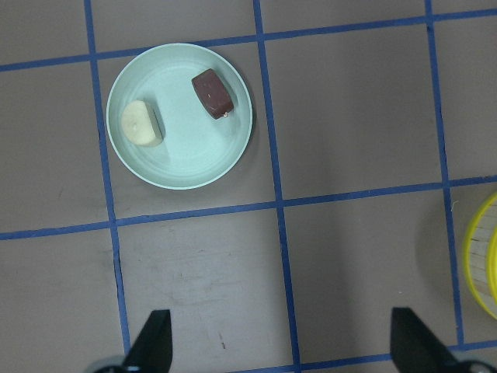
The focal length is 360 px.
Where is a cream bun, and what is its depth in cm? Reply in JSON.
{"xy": [142, 123], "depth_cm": 47.8}
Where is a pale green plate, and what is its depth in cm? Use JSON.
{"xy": [187, 163], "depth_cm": 51.4}
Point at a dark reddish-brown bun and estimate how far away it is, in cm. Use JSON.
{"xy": [213, 92], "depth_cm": 47.1}
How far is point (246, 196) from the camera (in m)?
0.52
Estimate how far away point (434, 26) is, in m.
0.52
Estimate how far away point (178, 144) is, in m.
0.51
